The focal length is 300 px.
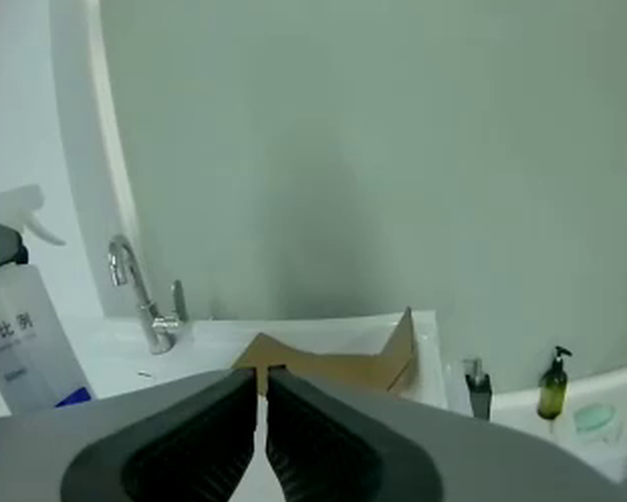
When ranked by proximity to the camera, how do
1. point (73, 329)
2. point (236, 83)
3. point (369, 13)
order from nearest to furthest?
point (369, 13) < point (236, 83) < point (73, 329)

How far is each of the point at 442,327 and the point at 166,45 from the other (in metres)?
0.994

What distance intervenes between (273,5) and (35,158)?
78.2cm

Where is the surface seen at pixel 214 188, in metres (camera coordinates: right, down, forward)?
(-0.247, -0.155, 0.723)

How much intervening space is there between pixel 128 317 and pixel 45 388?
735 mm

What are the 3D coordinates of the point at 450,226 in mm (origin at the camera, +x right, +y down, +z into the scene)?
(288, -46, 625)

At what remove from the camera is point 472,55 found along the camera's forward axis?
1.671 feet

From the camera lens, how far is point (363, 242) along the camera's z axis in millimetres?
677

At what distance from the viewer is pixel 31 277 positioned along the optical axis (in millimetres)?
153

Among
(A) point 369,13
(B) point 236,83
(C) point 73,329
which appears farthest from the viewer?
(C) point 73,329

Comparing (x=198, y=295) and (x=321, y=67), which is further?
(x=198, y=295)

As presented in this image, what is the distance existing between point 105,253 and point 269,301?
1.544 feet

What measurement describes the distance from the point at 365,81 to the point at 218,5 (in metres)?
0.421

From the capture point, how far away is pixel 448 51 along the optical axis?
0.518m

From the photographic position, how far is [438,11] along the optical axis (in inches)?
19.44

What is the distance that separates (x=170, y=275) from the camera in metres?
0.837

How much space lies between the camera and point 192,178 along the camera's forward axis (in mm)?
730

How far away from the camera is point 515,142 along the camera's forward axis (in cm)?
54.3

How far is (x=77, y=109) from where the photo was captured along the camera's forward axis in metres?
0.626

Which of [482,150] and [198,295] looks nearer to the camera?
[482,150]

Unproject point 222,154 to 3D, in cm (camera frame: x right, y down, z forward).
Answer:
(-21.9, -23.5, 69.1)

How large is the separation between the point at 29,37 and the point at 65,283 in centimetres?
76.6

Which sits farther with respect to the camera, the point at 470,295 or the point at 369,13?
the point at 470,295
